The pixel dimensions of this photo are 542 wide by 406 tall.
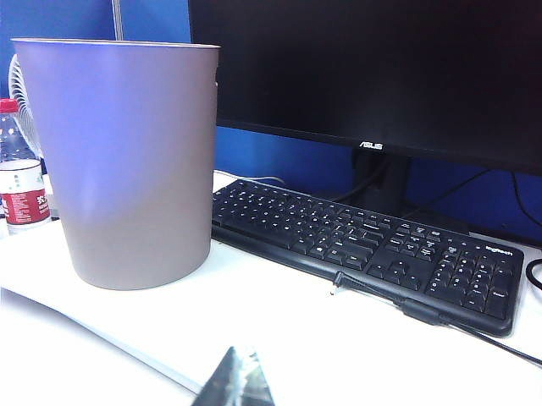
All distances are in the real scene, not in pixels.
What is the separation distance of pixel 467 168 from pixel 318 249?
0.276 meters

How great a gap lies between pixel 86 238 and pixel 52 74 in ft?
0.556

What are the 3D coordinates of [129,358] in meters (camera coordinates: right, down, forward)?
(-0.134, 0.143, 0.355)

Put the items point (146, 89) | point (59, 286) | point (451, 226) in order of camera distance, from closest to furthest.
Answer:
point (146, 89), point (59, 286), point (451, 226)

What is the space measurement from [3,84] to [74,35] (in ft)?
0.585

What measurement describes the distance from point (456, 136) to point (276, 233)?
24.6cm

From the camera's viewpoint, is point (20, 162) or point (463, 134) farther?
point (20, 162)

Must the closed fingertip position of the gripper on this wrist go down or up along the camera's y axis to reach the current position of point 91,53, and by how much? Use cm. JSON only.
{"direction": "up", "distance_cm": 15.7}

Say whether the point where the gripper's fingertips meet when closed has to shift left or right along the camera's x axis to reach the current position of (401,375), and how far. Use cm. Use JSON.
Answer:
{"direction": "right", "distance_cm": 11.7}

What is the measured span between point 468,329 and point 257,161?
508 mm

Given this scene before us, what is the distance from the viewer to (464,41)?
16.12 inches

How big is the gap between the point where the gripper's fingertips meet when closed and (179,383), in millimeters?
269

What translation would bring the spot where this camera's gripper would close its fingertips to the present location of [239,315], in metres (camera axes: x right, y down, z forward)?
(-0.029, 0.080, 0.302)

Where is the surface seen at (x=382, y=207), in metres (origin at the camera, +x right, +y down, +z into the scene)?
(0.157, 0.009, 0.567)

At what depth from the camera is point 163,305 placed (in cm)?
40.9

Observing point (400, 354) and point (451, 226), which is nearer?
point (400, 354)

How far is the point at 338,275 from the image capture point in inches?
17.24

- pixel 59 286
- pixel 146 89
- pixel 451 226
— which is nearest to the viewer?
pixel 146 89

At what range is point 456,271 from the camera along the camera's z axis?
435 millimetres

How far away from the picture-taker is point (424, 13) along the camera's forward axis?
41.9 centimetres

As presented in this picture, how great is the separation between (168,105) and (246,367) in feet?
0.808

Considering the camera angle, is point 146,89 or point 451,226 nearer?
point 146,89

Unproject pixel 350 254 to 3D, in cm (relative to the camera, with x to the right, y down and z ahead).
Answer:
(9.1, 6.4, 46.9)

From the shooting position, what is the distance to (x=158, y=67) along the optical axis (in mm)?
338

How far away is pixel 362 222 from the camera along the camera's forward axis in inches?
20.79

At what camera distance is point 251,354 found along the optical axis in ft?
1.148

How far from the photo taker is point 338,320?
0.393 metres
